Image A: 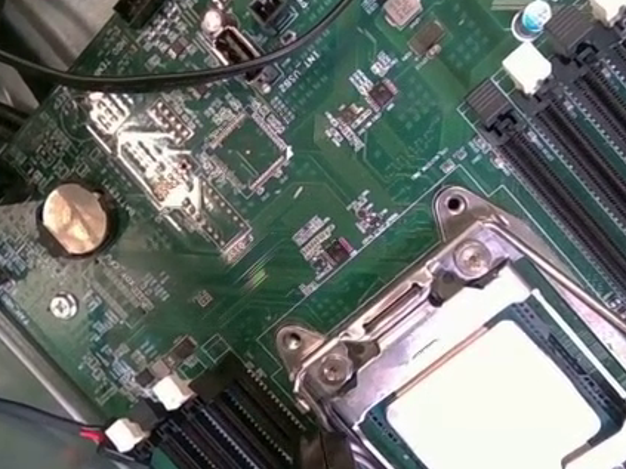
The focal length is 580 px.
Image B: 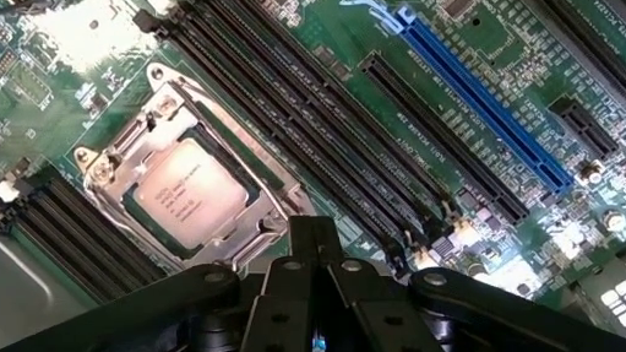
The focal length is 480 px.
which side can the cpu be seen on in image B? left
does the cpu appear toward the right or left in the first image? right
